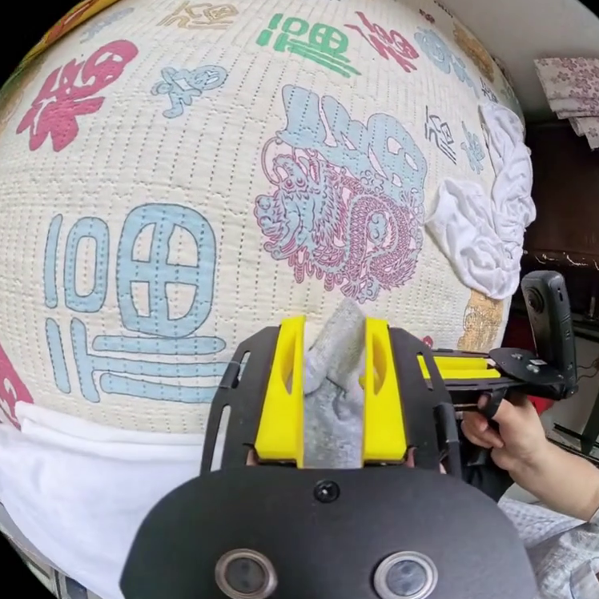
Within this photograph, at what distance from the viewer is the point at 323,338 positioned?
0.526ft

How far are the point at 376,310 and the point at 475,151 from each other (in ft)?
1.009

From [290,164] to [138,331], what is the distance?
14.2 centimetres

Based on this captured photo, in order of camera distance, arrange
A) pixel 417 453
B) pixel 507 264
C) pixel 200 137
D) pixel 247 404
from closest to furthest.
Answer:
pixel 417 453, pixel 247 404, pixel 200 137, pixel 507 264

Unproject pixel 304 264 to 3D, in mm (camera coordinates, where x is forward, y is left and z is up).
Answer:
(152, -3, 24)

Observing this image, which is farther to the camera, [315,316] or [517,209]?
[517,209]

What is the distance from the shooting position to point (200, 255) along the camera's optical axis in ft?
0.417

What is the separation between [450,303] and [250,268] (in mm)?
225

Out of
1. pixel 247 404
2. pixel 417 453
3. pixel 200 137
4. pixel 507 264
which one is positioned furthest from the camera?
pixel 507 264

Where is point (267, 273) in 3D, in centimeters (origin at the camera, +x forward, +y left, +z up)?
(14.4, 2.1, 1.7)

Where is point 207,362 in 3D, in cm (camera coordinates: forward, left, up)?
(13.5, 6.0, -3.9)

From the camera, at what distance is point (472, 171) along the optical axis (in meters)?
0.224

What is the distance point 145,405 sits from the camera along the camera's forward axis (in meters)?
0.120

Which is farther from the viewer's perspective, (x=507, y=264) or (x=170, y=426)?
(x=507, y=264)

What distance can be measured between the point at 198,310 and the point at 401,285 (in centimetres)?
16.5

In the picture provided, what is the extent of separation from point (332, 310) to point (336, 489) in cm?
12.9

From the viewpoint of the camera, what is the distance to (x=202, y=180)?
4.77 inches

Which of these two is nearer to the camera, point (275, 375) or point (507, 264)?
point (275, 375)

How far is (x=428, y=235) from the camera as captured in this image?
0.196 m

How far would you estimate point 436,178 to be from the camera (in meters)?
0.194

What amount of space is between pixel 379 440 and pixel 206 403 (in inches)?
4.82

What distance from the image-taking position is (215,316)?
134 mm

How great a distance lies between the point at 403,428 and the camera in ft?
0.195
